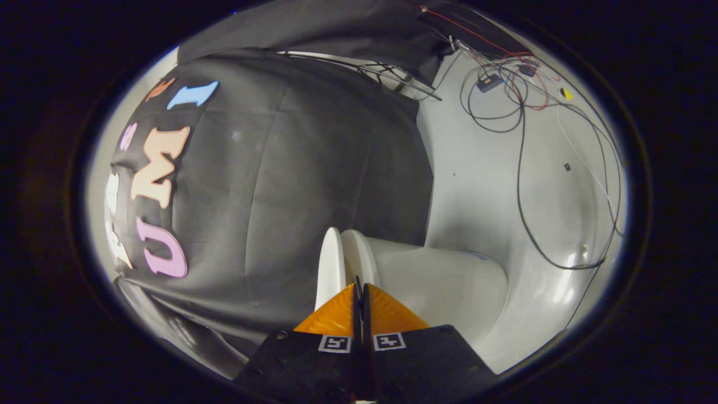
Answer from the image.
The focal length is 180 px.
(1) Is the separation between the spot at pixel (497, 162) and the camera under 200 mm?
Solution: No
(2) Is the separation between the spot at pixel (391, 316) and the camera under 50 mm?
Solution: No
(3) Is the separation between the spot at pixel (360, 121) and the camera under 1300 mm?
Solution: Yes
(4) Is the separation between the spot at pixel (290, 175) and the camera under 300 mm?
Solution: No
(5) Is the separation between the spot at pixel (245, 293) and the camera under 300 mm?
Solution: No
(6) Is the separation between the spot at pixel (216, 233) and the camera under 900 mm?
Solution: Yes
